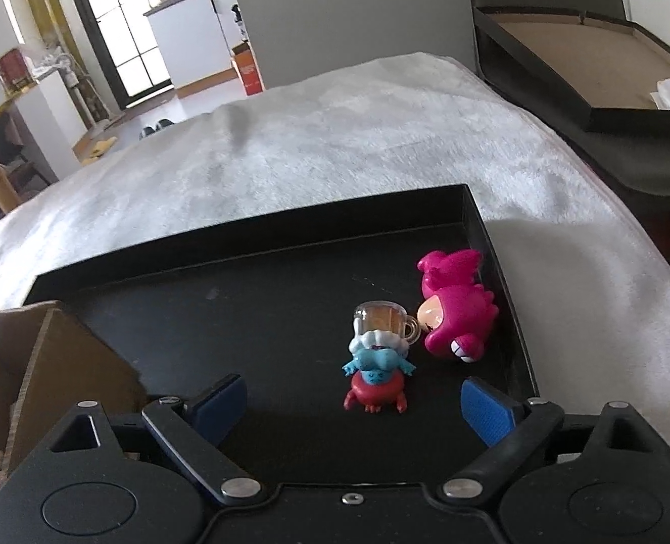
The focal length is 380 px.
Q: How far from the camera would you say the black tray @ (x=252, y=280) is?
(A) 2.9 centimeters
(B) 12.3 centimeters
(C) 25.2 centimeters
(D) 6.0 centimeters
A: C
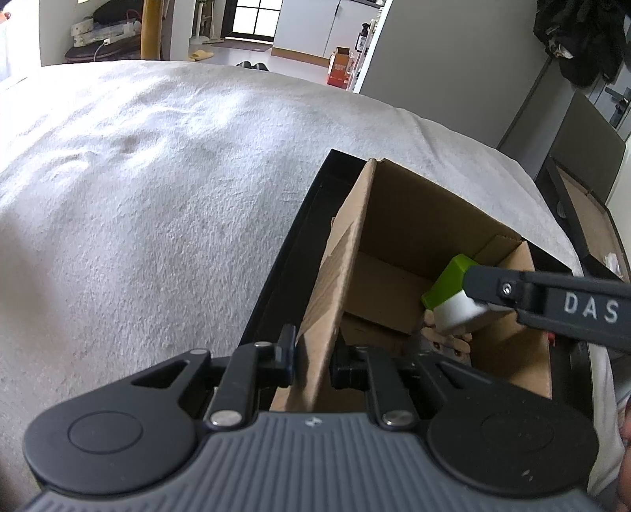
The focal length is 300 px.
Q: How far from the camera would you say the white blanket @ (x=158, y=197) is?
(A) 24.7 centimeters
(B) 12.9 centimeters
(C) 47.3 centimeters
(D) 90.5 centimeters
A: A
